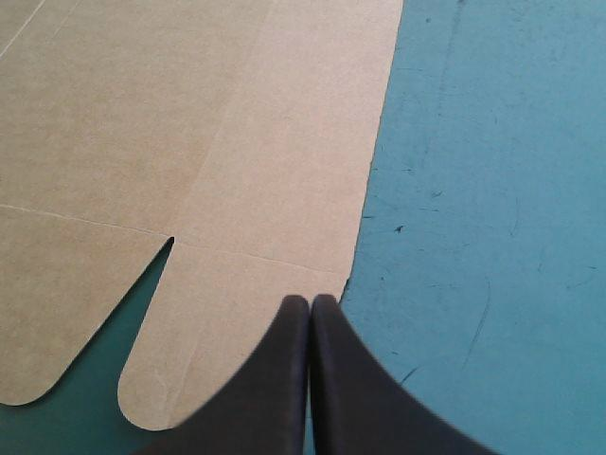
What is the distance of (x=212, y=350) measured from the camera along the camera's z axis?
0.233m

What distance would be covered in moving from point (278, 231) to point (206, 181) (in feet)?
0.185

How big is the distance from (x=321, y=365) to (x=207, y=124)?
0.794 feet

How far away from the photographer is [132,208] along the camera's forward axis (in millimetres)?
275

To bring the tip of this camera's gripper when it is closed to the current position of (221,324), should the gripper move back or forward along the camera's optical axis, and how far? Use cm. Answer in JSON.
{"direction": "forward", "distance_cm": 11.7}

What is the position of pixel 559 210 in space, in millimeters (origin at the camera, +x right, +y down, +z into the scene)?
(147, 3, 271)

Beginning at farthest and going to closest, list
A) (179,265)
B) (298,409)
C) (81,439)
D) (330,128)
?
1. (330,128)
2. (179,265)
3. (81,439)
4. (298,409)

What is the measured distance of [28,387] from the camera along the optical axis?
0.739 feet

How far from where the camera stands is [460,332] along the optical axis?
23.6 cm

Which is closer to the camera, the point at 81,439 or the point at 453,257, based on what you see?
the point at 81,439

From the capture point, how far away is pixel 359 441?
2.42 inches

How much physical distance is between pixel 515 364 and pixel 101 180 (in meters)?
0.249

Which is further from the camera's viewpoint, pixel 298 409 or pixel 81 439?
pixel 81 439

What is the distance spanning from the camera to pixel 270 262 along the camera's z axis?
0.256 metres

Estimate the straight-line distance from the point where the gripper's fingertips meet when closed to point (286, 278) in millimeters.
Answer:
129

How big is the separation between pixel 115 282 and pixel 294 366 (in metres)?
0.194

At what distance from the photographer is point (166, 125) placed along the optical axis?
1.005ft

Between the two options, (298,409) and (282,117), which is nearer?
(298,409)

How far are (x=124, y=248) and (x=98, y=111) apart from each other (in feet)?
0.353

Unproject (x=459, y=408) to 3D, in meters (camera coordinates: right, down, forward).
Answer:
(0.073, 0.094, 0.218)

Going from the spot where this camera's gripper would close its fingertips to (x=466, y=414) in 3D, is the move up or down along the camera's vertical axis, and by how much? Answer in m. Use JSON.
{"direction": "down", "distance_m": 0.064}

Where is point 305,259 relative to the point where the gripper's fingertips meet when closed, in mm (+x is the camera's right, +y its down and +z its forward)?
(0, -3, 134)

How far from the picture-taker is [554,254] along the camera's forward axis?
25.7cm

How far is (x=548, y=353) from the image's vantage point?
0.756ft

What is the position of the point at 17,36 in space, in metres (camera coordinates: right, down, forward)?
(-0.211, -0.126, 0.351)

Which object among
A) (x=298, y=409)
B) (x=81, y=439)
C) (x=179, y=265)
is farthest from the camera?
(x=179, y=265)

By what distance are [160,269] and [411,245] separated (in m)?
0.139
